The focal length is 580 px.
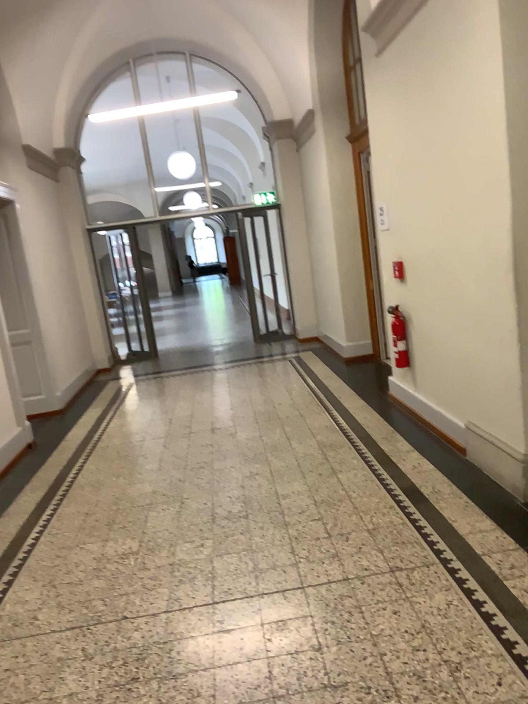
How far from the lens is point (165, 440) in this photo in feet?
16.2

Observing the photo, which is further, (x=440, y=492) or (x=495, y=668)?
(x=440, y=492)

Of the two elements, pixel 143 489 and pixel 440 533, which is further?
pixel 143 489

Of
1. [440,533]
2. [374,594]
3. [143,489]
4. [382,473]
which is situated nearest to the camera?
[374,594]

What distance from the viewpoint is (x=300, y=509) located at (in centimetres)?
334

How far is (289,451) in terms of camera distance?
4.34m

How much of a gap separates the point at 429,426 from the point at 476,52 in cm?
250

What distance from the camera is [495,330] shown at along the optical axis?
3.14m

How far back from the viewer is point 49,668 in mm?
2285

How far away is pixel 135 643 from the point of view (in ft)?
7.73

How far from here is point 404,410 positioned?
15.8 feet

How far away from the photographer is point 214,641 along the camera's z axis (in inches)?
90.7

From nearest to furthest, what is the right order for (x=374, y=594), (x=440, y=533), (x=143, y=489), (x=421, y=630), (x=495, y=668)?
(x=495, y=668) → (x=421, y=630) → (x=374, y=594) → (x=440, y=533) → (x=143, y=489)

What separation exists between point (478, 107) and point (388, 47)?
1548 millimetres

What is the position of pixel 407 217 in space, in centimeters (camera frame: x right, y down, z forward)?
(104, -97, 427)

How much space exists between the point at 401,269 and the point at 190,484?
2.27 meters

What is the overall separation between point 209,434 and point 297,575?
237 centimetres

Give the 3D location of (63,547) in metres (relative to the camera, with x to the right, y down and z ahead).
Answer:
(-1.13, 1.10, 3.26)

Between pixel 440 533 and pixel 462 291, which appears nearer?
pixel 440 533

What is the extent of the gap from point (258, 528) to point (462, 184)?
2.21m

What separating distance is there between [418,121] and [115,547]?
318cm

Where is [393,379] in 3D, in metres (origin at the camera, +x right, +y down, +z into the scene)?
(1.09, 0.25, 4.96)

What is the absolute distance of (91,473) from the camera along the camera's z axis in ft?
14.4
